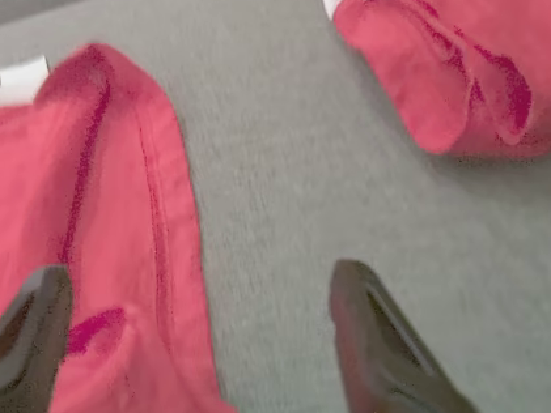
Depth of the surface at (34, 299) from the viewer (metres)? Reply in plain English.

The range from the camera to the surface at (34, 299) is 0.094 m.

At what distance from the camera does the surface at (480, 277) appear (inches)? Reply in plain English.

The estimated depth of the surface at (480, 277) from the camera is 7.8 in.

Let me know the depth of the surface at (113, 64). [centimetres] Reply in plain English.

The surface at (113, 64) sits 26.9 cm from the camera.

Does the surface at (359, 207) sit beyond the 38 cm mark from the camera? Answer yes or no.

no

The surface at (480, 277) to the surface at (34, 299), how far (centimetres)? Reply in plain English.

Taking depth into account, the surface at (480, 277) and the surface at (34, 299) are 14.2 cm apart.

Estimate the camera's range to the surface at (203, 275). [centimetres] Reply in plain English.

The range from the camera to the surface at (203, 275) is 20.7 cm.

